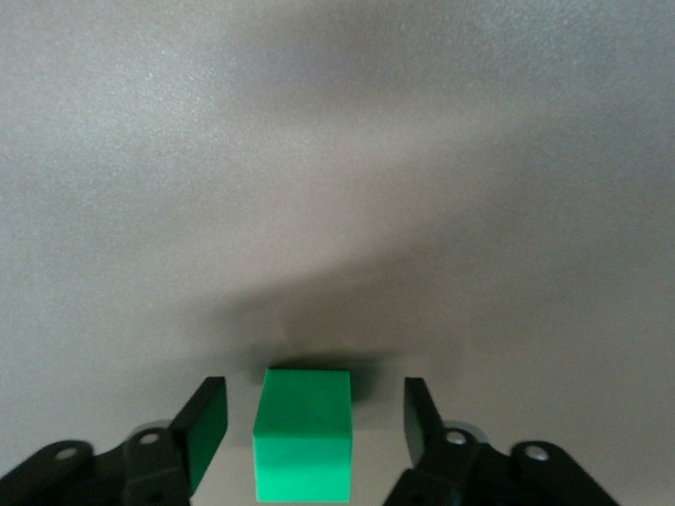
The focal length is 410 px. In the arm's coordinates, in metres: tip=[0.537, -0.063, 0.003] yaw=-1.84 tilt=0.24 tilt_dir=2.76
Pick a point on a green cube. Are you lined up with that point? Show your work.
Green cube: at (303, 422)
Going straight down, the gripper lands at: (314, 411)
Gap right in the picture ≈ -0.003 m
Gap up in the picture ≈ 0.007 m, after correcting for the viewing angle (in raw pixels, the point is below the landing spot)
Picture right, in the arm's axes = (cos(yaw), sin(yaw)) = (cos(-1.84), sin(-1.84)) = (-0.266, -0.964)
Picture up, in the arm's axes = (-sin(yaw), cos(yaw)) = (0.964, -0.266)
Move = gap right × picture right + gap up × picture up = -0.003 × (-0.266, -0.964) + 0.007 × (0.964, -0.266) = (0.008, 0.001) m
Target = tip + move = (0.537, -0.063) + (0.008, 0.001) = (0.545, -0.062) m
Length of the move = √(0.008² + 0.001²) = 0.008 m
Lined up (within 0.02 m)? 0.008 < 0.02, so yes
